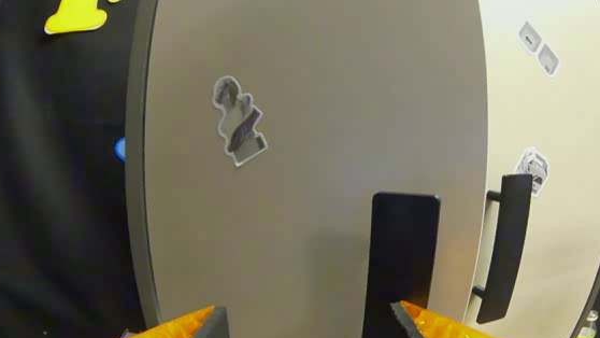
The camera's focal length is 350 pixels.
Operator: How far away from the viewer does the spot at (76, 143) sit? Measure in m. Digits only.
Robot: 0.709
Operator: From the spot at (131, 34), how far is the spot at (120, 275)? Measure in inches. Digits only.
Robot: 26.8
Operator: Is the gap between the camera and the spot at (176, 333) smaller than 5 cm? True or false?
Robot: false
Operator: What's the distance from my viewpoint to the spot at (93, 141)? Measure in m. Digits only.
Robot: 0.717
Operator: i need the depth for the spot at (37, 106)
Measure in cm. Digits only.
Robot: 67.2
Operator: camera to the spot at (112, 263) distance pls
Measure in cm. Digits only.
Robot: 75.2
